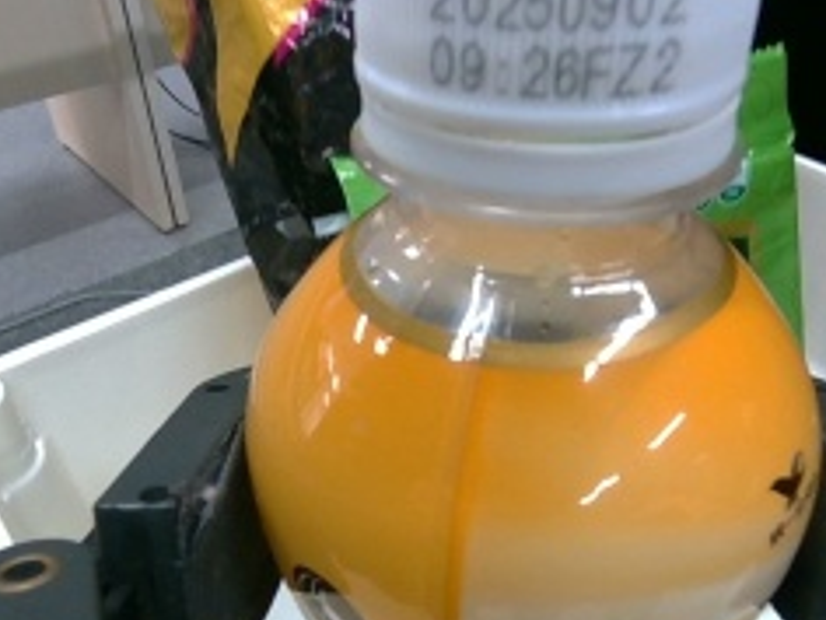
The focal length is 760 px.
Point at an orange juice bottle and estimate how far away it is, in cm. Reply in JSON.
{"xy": [530, 467], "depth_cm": 5.6}
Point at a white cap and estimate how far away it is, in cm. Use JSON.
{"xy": [558, 22], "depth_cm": 4.7}
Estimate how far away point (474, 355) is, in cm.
5.8
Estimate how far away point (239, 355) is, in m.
0.24
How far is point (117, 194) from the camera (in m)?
1.65
